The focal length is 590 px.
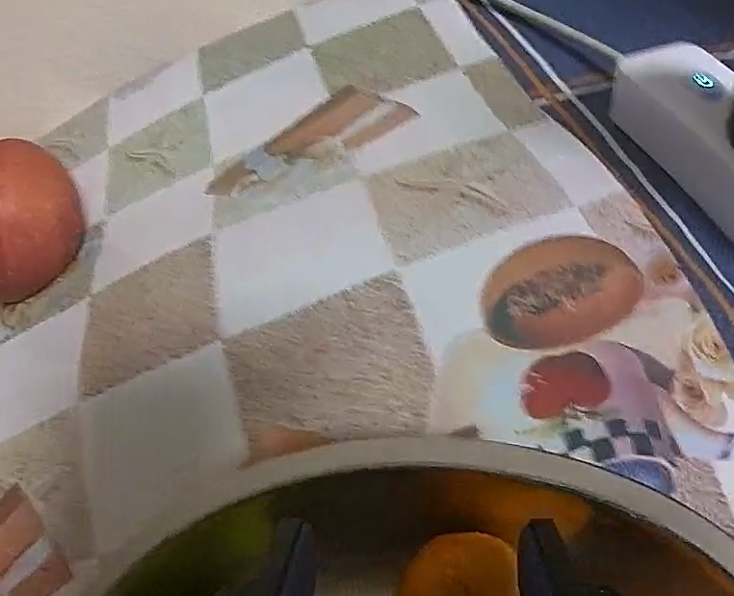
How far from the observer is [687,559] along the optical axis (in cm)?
11.2

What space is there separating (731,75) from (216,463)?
0.251 m

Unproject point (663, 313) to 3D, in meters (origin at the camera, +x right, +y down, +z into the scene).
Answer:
(0.092, 0.003, 0.168)

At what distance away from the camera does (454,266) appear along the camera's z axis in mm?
198

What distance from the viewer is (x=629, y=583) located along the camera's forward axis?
0.406 feet

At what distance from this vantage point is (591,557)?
0.129 m

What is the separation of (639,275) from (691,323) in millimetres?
23

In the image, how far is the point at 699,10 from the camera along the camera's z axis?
0.937 feet

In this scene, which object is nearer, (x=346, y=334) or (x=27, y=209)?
(x=346, y=334)

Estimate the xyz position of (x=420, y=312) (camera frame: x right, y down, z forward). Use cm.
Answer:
(1.7, 0.5, 19.2)

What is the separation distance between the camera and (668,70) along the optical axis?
208 millimetres

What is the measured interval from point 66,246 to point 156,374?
106 millimetres

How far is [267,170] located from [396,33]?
0.111 m

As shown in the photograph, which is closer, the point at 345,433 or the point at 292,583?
the point at 292,583

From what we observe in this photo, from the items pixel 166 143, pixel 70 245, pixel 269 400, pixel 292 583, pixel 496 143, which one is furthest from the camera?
pixel 166 143

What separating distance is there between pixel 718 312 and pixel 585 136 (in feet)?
0.343

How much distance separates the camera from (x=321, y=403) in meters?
0.187

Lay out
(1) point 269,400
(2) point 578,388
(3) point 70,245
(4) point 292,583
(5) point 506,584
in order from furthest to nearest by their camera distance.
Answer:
1. (3) point 70,245
2. (1) point 269,400
3. (2) point 578,388
4. (5) point 506,584
5. (4) point 292,583

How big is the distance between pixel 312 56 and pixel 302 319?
183 mm

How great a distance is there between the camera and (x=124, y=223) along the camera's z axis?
287 mm

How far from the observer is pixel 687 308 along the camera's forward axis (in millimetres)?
166

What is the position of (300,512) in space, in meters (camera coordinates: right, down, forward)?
(-0.018, 0.057, 0.149)

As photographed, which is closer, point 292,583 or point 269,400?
point 292,583
